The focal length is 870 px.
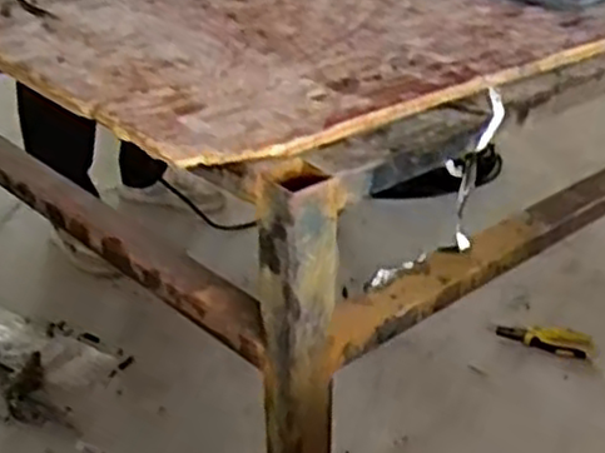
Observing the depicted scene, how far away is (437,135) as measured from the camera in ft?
2.506

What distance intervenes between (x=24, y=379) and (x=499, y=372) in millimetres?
871

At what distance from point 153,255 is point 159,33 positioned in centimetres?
23.7

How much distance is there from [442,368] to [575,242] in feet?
1.600

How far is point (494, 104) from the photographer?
821 mm

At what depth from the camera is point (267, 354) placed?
775 mm

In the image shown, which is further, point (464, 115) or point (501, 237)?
point (501, 237)

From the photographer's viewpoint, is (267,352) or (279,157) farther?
(267,352)

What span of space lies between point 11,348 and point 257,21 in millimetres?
903

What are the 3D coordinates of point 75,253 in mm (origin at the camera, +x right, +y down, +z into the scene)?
(-455, 59, 1791)

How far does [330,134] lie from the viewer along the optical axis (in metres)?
0.728

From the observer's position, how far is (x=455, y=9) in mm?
1023

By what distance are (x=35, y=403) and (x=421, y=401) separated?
2.223 feet

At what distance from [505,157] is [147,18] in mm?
1504

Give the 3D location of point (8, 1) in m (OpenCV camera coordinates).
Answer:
(-0.322, -0.243, 1.014)

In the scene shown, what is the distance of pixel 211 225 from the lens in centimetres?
199.2

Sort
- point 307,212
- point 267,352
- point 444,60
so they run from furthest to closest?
point 444,60, point 267,352, point 307,212

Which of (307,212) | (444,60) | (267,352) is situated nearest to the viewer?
(307,212)

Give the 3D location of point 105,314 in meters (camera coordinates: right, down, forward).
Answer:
(-0.389, 0.179, 1.750)

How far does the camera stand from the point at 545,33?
3.119 feet

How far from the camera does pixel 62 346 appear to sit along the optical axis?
1.601m

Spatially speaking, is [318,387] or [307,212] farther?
[318,387]

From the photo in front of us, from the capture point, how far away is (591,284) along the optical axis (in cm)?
190.8
